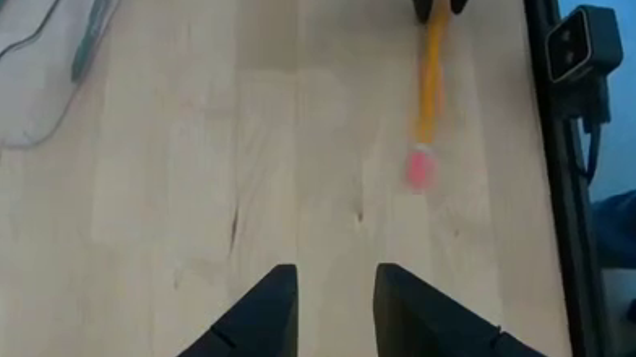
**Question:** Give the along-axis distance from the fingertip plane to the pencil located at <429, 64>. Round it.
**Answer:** around 33cm

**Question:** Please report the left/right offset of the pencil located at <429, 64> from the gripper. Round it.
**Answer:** right: 10cm

